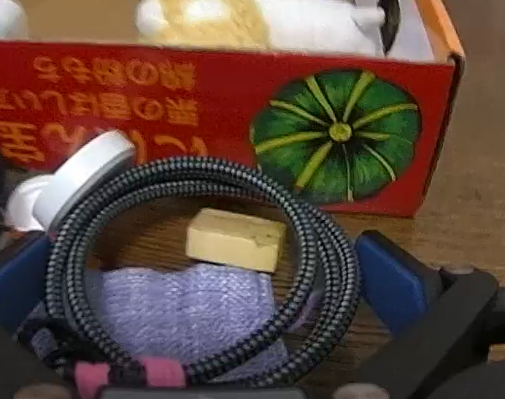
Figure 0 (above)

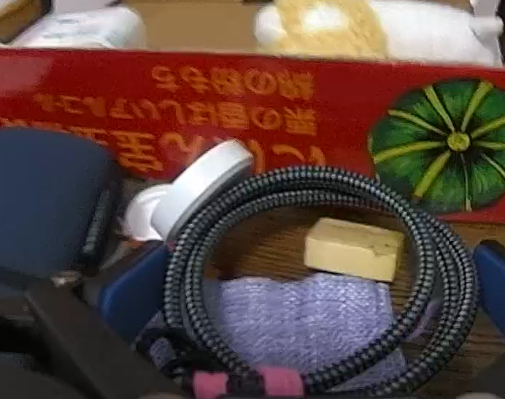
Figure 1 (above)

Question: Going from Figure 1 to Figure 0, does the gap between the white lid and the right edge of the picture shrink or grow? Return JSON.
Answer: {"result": "grow"}

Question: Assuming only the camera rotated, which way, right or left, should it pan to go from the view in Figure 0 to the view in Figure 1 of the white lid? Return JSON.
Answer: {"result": "left"}

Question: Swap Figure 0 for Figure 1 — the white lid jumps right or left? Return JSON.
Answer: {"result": "right"}

